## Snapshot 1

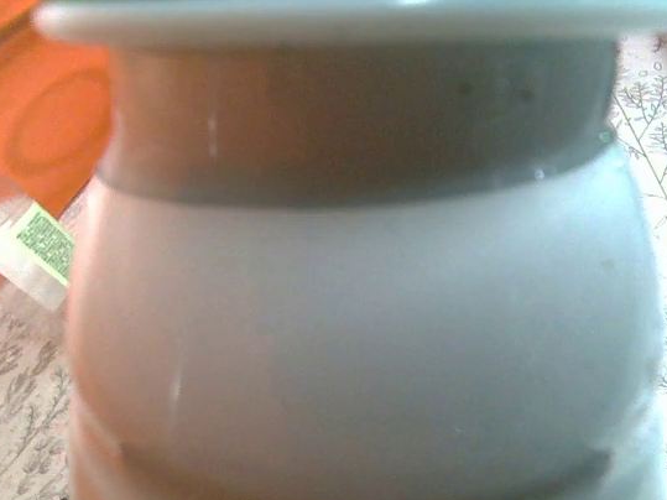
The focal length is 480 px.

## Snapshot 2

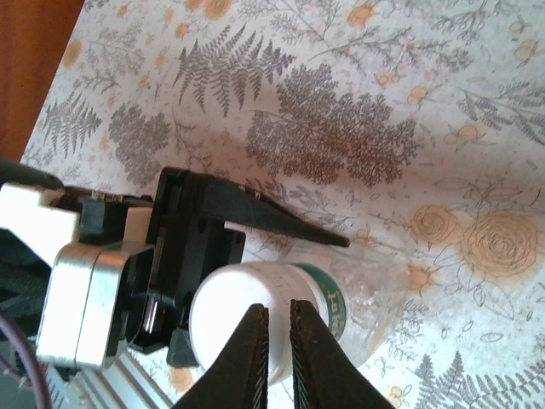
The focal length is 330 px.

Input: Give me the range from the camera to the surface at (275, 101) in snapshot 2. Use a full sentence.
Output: The z-distance from the camera to the surface at (275, 101) in snapshot 2 is 310 mm.
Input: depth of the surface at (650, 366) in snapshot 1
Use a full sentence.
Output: The surface at (650, 366) in snapshot 1 appears at a camera distance of 207 mm.
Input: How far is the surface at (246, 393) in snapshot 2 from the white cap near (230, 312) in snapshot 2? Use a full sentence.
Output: A straight line from the surface at (246, 393) in snapshot 2 to the white cap near (230, 312) in snapshot 2 would be 52 mm long.
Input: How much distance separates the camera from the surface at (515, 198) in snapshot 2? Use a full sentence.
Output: The surface at (515, 198) in snapshot 2 appears at a camera distance of 207 mm.
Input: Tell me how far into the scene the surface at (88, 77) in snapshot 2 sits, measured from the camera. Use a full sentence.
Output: The camera sees the surface at (88, 77) in snapshot 2 at a depth of 479 mm.
